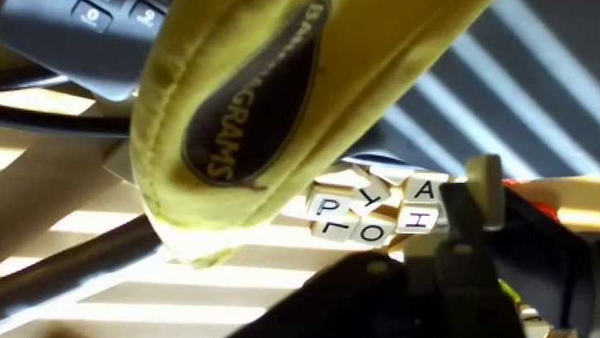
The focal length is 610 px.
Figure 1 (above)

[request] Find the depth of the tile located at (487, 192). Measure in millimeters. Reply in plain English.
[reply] It's 149 mm away.
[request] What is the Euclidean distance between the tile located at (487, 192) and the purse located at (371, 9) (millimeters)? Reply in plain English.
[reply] Close to 53 mm.
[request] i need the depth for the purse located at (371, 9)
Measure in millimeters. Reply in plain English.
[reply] Its depth is about 145 mm.
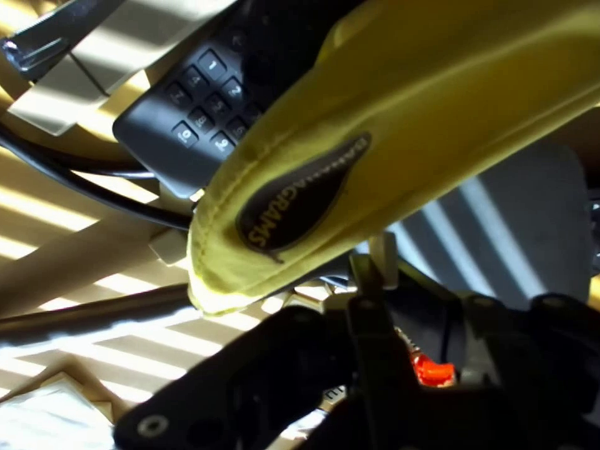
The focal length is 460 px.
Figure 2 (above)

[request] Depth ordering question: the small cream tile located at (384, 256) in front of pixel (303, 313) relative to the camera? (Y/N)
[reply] N
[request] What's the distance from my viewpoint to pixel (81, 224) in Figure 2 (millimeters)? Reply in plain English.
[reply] Pixel (81, 224) in Figure 2 sits about 240 mm away.
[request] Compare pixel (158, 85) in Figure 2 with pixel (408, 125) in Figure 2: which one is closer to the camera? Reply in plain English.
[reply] Pixel (408, 125) in Figure 2 is nearer.
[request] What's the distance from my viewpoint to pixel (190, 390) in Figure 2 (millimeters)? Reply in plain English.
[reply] 93 mm.
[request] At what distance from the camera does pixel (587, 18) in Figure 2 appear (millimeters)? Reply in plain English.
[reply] That's 153 mm.
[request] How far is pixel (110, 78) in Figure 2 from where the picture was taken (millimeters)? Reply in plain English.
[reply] The depth is 175 mm.
